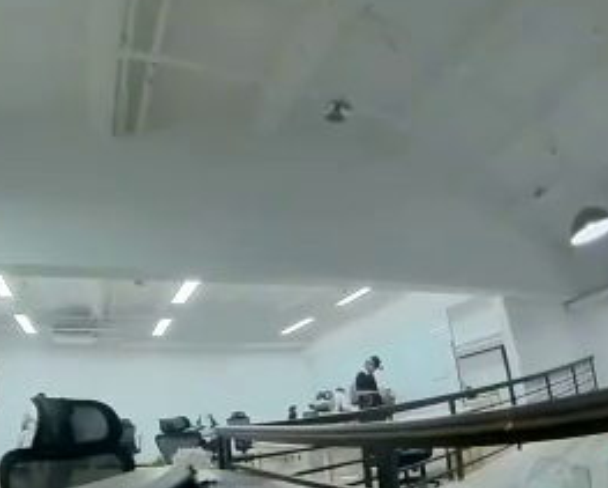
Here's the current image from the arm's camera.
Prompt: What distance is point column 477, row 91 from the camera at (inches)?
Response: 133.6 inches

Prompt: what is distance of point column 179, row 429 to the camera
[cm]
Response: 273.9 centimeters

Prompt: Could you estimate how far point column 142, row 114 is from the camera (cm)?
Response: 251.5 centimeters

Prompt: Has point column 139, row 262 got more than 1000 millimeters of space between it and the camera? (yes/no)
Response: yes

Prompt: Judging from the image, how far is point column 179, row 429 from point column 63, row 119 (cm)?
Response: 295.5 centimeters

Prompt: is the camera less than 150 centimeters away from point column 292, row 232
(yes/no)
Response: no

